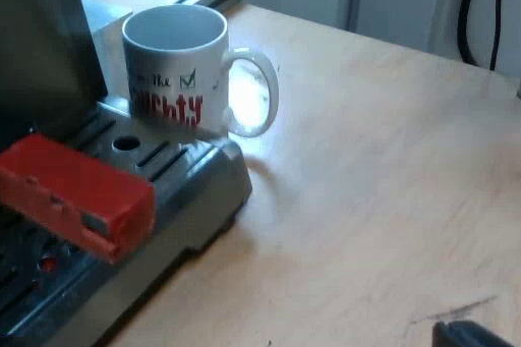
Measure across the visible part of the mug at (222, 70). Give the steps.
True size ≈ 11.3 cm
Opposite edges: (126, 68), (275, 72)
Size in the image = sqrt((275 - 126)^2 + (72 - 68)^2) = 149 px
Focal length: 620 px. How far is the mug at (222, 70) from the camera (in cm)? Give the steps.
Distance from the camera = focal length * true size / size in the image = 620 * 11.3 / 149 = 47.0 cm
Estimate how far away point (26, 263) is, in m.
0.344
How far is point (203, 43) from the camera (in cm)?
50.2
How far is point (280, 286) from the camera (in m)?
0.403
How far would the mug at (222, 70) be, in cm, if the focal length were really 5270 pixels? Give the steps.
Distance from the camera = focal length * true size / size in the image = 5270 * 11.3 / 149 = 399.7 cm
